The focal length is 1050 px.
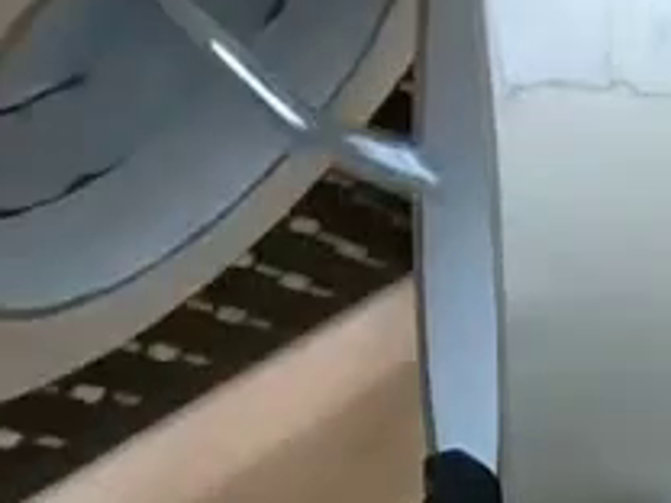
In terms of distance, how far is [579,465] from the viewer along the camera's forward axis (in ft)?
0.268

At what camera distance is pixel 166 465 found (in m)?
0.359

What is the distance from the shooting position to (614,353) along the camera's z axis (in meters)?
0.079

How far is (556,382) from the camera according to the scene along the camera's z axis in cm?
7.9

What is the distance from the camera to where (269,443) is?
1.214 ft

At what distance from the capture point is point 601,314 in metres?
0.079

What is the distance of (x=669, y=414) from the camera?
8.1 centimetres

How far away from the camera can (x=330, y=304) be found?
38.5cm

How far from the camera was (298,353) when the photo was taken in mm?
400
